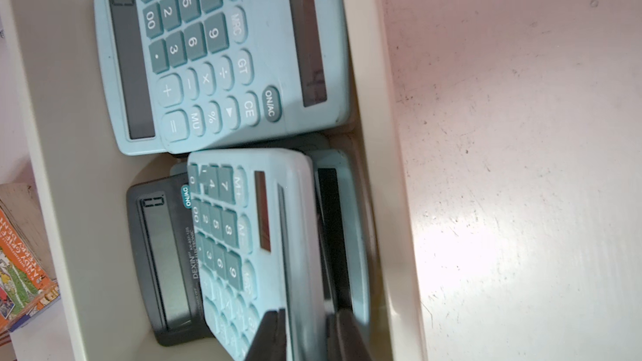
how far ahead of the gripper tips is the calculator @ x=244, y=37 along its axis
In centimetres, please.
around 11.0 cm
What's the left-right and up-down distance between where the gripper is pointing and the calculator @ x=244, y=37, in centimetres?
left: 3.9 cm, up: 7.2 cm
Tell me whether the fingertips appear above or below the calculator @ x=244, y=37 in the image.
below
